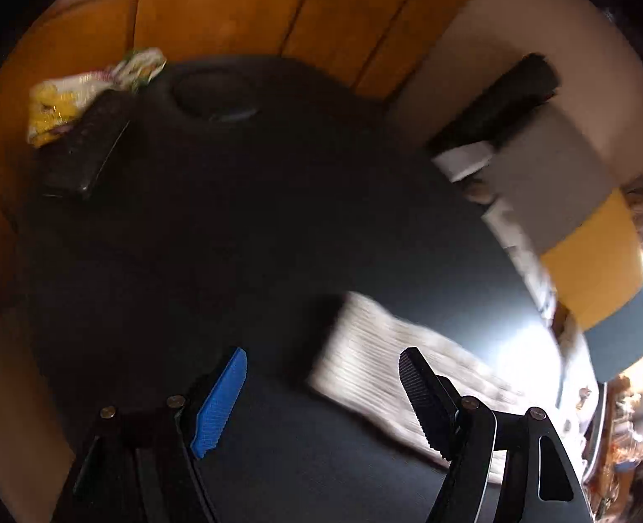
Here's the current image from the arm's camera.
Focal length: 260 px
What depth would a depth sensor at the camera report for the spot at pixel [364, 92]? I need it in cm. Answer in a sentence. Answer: In this image, the depth of the spot at pixel [364, 92] is roughly 89.2 centimeters.
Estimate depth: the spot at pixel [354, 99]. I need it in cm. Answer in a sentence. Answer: From the look of it, the spot at pixel [354, 99] is 36.5 centimeters from the camera.
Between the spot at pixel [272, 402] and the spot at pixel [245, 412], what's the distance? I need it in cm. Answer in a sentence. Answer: The estimated distance from the spot at pixel [245, 412] to the spot at pixel [272, 402] is 1.7 centimeters.
